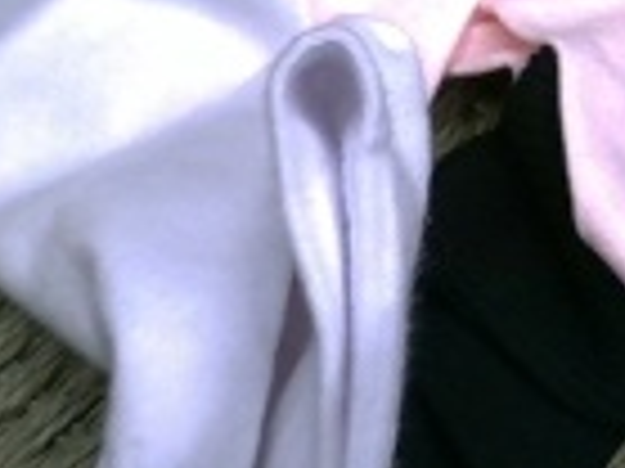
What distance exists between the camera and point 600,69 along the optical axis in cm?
21.3

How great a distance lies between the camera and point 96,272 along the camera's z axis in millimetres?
172

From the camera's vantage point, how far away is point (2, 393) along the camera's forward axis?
0.196 meters

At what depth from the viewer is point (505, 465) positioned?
20.3 centimetres

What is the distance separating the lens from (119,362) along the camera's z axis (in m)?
0.160

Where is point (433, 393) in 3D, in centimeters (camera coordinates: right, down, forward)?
(2.5, 3.3, 20.5)

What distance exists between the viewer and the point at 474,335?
0.212m

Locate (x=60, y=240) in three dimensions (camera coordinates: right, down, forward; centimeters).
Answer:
(-4.8, 0.1, 18.1)

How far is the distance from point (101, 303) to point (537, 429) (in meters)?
0.097

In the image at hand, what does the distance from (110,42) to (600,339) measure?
0.123 m

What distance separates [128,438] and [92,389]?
0.168 feet

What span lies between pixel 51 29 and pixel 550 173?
11.2cm

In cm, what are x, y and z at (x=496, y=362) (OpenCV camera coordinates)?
(3.8, 2.7, 21.1)

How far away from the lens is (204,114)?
207 mm

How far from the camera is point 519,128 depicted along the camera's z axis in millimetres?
214

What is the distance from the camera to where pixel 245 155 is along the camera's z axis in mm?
195
